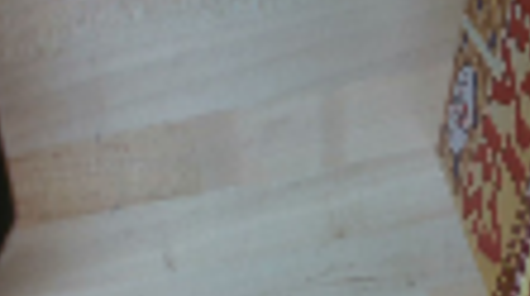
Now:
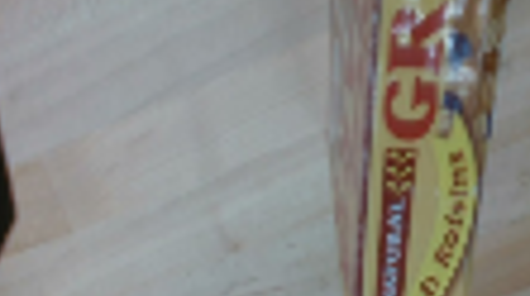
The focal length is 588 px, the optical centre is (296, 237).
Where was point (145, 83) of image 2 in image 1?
[294, 74]
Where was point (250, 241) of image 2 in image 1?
[356, 231]
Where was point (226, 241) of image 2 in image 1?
[335, 227]
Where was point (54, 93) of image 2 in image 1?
[215, 67]
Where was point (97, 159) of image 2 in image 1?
[239, 133]
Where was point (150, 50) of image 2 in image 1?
[304, 47]
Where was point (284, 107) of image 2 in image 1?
[408, 118]
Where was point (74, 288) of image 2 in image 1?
[193, 244]
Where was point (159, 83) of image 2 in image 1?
[306, 77]
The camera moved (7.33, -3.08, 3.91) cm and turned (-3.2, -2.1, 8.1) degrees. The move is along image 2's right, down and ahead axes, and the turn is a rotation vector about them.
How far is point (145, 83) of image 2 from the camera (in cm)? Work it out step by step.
Same point in image 1: (294, 74)
Lens distortion: small, but non-square pixels can throw off triangulation
Estimated depth ≈ 28.8 cm
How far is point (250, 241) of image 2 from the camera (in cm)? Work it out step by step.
Same point in image 1: (356, 231)
Lens distortion: small
Without the rotation = (356, 231) rotated by (3.2, 2.1, -8.1) degrees = (374, 188)
Disparity in x = 374 - 250 = 124 px
Pixels from centre = 374 - 296 = 78 px
Depth = (focal length * move right - pixels from centre * move ahead) / disparity = (588 * 7.33 - 78 * 3.91) / 124 = (4310.04 - 304.98) / 124 = 4005.06 / 124 = 32.3 cm
